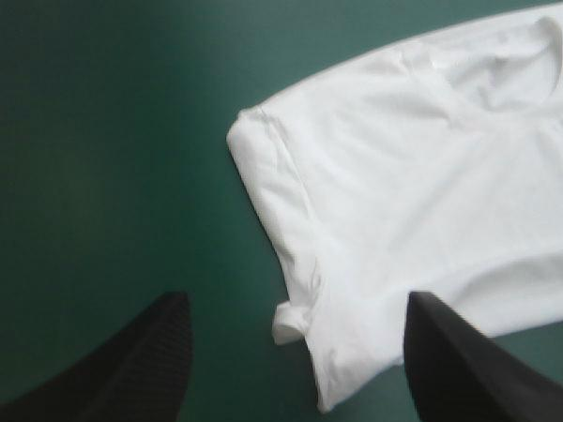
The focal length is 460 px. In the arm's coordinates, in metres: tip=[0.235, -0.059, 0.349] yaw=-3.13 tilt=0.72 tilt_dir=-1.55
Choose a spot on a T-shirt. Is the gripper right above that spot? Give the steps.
T-shirt: pixel (422, 188)
Going straight down, the gripper lands at: (305, 359)
Error right in the image ≈ 0.111 m
Error up in the image ≈ 0.143 m
Image right, in the arm's axes = (cos(yaw), sin(yaw)) = (cos(-3.13), sin(-3.13)) = (-1.000, -0.012)
Image up, in the arm's axes = (-sin(yaw), cos(yaw)) = (0.012, -1.000)
Move = error right × image right + error up × image up = 0.111 × (-1.000, -0.012) + 0.143 × (0.012, -1.000) = (-0.109, -0.144) m
New position = tip + move = (0.235, -0.059) + (-0.109, -0.144) = (0.126, -0.203) m
Length of the move = √((-0.109)² + (-0.144)²) = 0.181 m
Lined up (within 0.02 m)? 0.181 ≥ 0.02, so no
